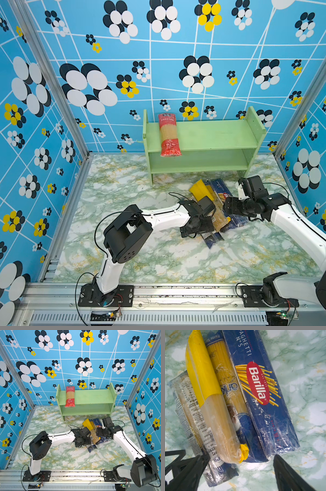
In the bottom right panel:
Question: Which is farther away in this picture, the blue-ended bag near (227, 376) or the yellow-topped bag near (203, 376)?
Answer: I'd go with the blue-ended bag.

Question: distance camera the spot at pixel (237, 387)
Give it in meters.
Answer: 0.193 meters.

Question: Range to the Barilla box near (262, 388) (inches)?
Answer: Somewhere near 6.7 inches.

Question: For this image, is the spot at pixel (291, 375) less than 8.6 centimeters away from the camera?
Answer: no

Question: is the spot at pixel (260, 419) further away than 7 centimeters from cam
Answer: yes

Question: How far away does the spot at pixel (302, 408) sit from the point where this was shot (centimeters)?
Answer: About 20.1 centimeters.

